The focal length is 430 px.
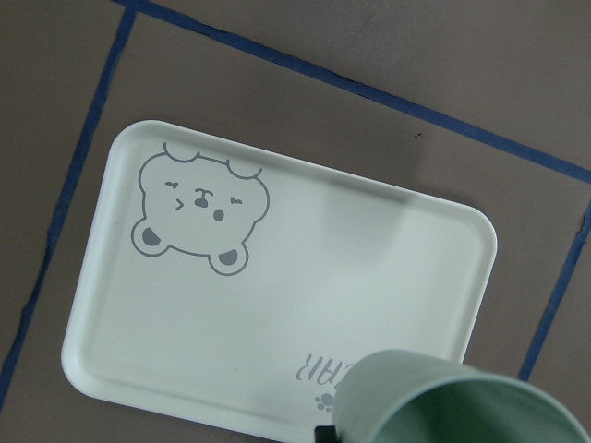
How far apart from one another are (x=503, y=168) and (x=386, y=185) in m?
0.098

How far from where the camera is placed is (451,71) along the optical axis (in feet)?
1.107

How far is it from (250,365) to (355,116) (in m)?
0.218

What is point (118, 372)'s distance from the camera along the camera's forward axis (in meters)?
0.343

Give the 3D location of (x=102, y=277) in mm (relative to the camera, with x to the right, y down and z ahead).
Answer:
(-153, 45, 335)

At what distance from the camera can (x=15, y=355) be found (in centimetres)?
34.1

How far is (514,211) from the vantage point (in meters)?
0.349

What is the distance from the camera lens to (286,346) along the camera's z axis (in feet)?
1.146

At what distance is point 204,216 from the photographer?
0.337 m

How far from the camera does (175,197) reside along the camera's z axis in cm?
33.4

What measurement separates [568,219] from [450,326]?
0.432ft

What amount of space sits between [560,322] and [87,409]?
400mm

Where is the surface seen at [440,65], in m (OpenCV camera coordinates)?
(0.113, -0.123, 0.337)

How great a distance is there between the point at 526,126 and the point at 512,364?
0.198 m

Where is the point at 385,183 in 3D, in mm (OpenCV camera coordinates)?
(71, -29, 340)

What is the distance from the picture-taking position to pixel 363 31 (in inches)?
13.09

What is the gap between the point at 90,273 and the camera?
1.091 feet
